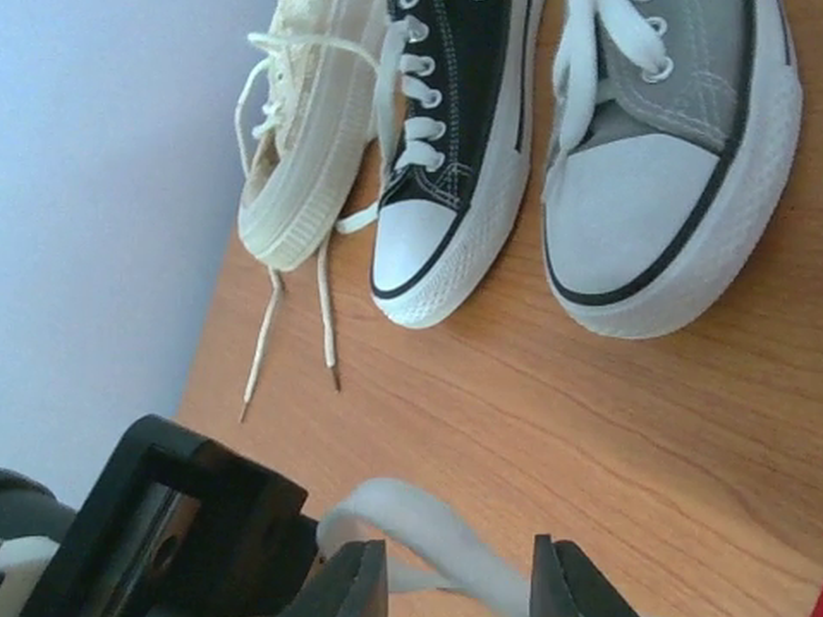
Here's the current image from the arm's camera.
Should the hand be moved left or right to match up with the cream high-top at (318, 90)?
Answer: left
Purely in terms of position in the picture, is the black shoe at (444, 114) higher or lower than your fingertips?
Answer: Higher
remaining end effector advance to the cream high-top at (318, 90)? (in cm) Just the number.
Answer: 37.2
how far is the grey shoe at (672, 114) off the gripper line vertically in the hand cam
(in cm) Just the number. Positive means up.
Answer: 4.5
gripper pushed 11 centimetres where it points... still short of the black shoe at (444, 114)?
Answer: Yes
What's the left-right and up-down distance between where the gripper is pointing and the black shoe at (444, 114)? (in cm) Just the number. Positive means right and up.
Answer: [-0.9, 3.0]
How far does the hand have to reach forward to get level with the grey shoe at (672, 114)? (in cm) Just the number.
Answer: 13.4
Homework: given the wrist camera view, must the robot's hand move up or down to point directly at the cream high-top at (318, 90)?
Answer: up
